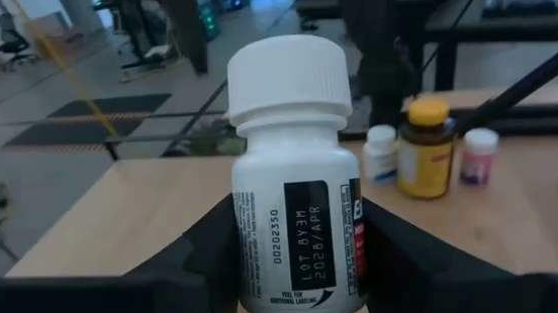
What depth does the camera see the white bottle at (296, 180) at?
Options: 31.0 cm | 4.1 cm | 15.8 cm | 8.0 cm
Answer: 8.0 cm
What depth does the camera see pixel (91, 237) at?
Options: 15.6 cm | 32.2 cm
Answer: 32.2 cm
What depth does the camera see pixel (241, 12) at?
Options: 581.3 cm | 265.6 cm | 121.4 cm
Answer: 581.3 cm
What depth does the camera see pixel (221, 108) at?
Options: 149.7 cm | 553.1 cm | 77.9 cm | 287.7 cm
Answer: 287.7 cm
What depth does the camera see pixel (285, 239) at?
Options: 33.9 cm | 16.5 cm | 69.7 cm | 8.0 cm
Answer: 8.0 cm
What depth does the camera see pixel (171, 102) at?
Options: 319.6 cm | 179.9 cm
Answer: 319.6 cm
